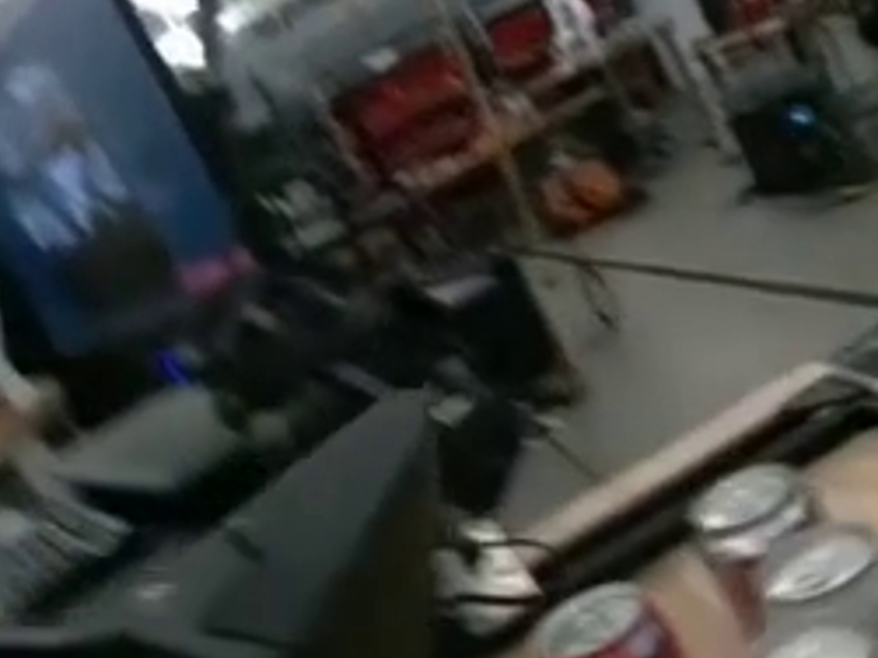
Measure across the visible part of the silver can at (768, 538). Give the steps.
Physical size ≈ 5.8 cm
Endpoints: (714, 570), (817, 511)
Size in pixels = √((817 − 714)² + (570 − 511)²) = 119 px
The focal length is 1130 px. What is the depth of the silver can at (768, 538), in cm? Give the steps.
Depth = focal length × physical size / size in pixels = 1130 × 5.8 / 119 = 55.1 cm
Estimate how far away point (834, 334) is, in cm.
335.9
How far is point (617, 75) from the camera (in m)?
5.633
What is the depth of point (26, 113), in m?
1.411
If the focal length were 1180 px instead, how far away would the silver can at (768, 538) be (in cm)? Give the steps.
Depth = focal length × physical size / size in pixels = 1180 × 5.8 / 119 = 57.5 cm
